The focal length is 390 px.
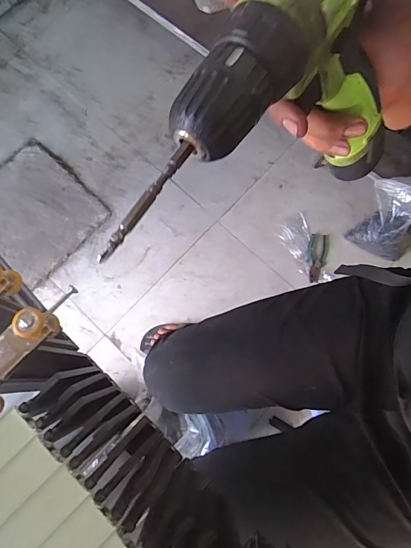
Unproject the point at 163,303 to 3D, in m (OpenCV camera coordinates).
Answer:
(-0.129, 0.090, 1.215)

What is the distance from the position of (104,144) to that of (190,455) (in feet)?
3.29

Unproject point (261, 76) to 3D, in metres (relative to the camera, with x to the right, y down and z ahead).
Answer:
(0.027, -0.094, 0.185)

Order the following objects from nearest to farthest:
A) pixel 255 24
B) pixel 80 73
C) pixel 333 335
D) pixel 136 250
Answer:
pixel 255 24
pixel 333 335
pixel 136 250
pixel 80 73

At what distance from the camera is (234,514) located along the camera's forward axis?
21.95 inches

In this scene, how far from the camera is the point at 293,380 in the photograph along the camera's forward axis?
57.5cm

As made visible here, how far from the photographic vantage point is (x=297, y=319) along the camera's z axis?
0.58m

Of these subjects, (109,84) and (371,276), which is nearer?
(371,276)

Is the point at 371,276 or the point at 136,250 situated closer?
the point at 371,276

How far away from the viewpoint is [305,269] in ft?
3.88

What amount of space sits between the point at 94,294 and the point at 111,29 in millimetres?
960

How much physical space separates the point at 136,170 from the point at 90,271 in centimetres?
36.8

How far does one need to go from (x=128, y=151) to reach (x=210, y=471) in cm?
105.6

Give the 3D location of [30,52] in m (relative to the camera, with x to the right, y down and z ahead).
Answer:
(-0.641, -0.815, 1.449)

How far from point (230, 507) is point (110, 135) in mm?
1171

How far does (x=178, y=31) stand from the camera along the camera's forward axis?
124.1cm

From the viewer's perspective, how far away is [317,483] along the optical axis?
1.773 feet

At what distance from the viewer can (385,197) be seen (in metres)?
1.04

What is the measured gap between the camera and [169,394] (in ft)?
2.03

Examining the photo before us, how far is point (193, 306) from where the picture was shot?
1.20 m

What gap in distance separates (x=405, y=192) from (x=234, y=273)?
0.52 metres

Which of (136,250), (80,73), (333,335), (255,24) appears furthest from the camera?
(80,73)
